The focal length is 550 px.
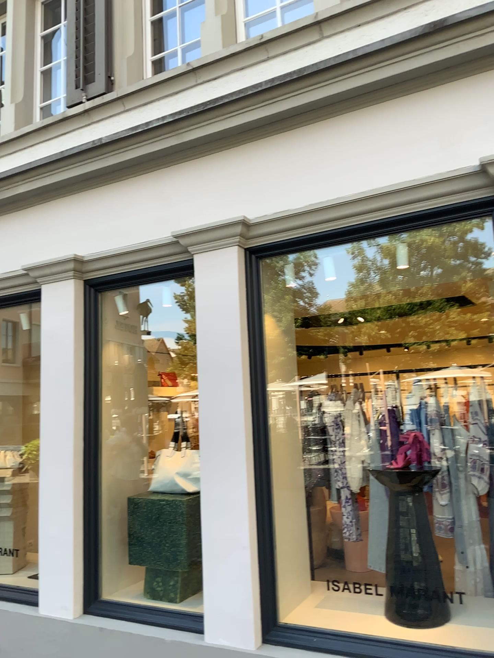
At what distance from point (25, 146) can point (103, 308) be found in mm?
1361

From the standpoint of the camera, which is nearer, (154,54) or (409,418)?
(409,418)

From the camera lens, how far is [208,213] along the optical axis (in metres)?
3.30

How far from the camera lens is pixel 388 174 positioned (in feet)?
9.20

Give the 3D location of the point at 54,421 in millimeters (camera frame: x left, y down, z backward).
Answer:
(1280, 623, -3615)

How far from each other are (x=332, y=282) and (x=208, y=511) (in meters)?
1.82

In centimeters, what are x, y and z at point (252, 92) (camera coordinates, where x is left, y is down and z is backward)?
(-2, -128, -299)

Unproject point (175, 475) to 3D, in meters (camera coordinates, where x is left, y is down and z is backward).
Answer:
(0.49, 1.00, -3.69)

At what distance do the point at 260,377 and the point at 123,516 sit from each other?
1575 mm

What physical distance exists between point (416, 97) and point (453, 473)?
230 centimetres

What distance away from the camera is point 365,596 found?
10.9 ft

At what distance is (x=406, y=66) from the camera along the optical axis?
2.66 m

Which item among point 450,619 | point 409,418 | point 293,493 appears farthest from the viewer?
point 409,418

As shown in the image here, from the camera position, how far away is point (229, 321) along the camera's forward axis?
313cm

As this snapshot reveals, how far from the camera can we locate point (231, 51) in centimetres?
342

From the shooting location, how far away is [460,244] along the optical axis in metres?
3.53

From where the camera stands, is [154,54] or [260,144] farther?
[154,54]

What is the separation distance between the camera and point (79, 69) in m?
3.98

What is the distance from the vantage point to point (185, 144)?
3295 mm

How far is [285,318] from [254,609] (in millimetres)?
1884

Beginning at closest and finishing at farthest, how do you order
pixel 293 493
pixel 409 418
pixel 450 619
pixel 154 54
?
pixel 450 619
pixel 293 493
pixel 409 418
pixel 154 54

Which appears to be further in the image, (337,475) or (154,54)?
(154,54)

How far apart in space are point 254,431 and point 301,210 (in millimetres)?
1259
